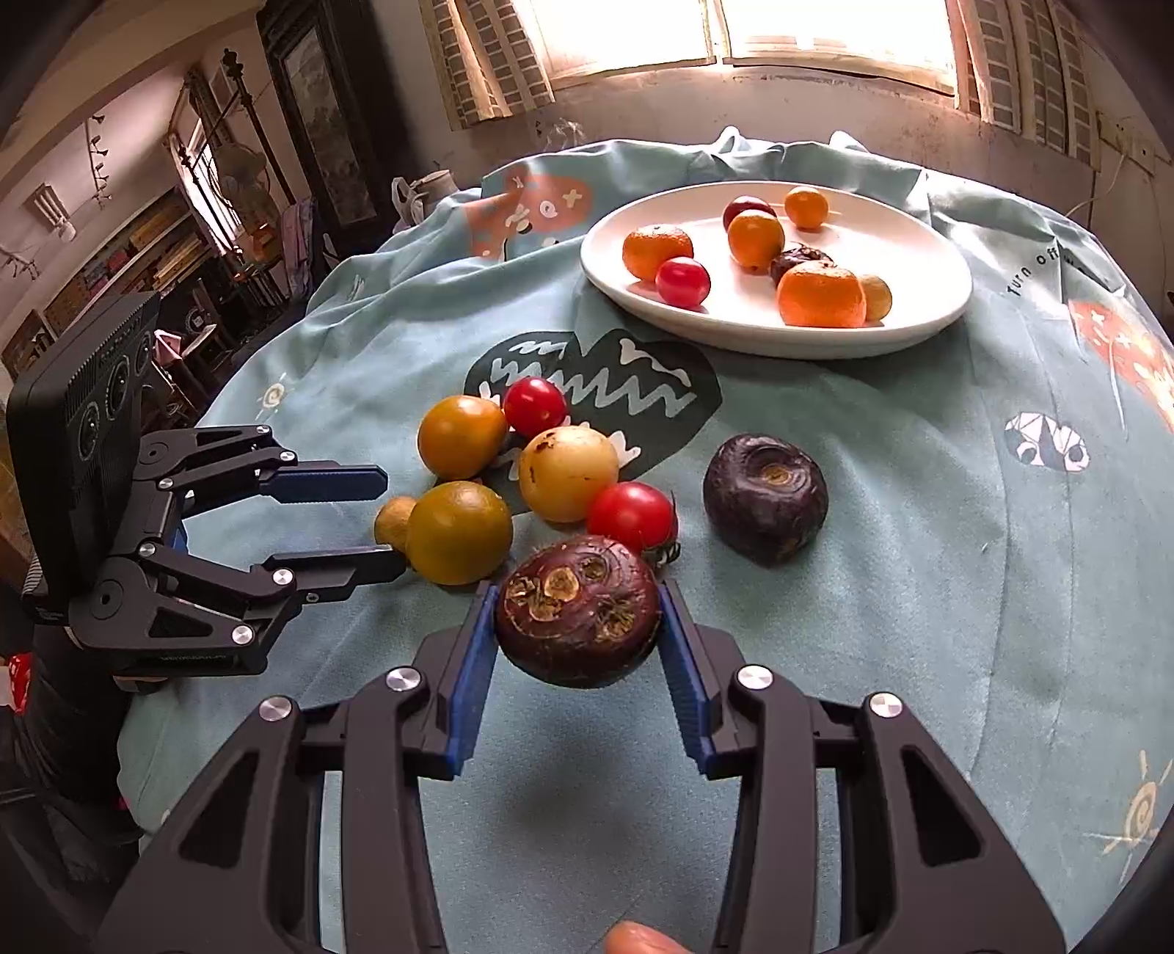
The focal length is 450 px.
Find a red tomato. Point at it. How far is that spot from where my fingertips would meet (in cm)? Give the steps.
Where the fingertips would meet: at (585, 603), depth: about 12.9 cm
Red tomato: at (629, 511), depth: about 14.4 cm
Ahead = object depth - fingertip depth = 14.4 - 12.9 = 1.5 cm
Right of the fingertips: about 1.4 cm
Down from the fingertips: about -2.6 cm
Distance = sqrt(ahead^2 + right^2 + down^2) = sqrt(1.5^2 + 1.4^2 + (-2.6)^2) = 3.3 cm
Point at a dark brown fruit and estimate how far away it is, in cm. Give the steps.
Pixel: (577, 610)
Opposite edges: (496, 611), (658, 611)
Span in the image = 658 - 496 = 162 px
True span: about 4.0 cm
Depth = focal length * true span / span in the image = 450 * 4.0 / 162 = 11.1 cm
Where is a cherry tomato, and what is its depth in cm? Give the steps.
Pixel: (536, 405)
Opposite edges: (505, 416), (562, 393)
Span in the image = sqrt((562 - 505)^2 + (416 - 393)^2) = 61 px
True span: about 2.8 cm
Depth = focal length * true span / span in the image = 450 * 2.8 / 61 = 20.7 cm
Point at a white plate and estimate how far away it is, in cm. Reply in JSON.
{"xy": [866, 236], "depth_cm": 25.8}
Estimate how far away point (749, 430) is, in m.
0.178
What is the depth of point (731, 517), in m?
0.138
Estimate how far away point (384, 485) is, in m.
0.195
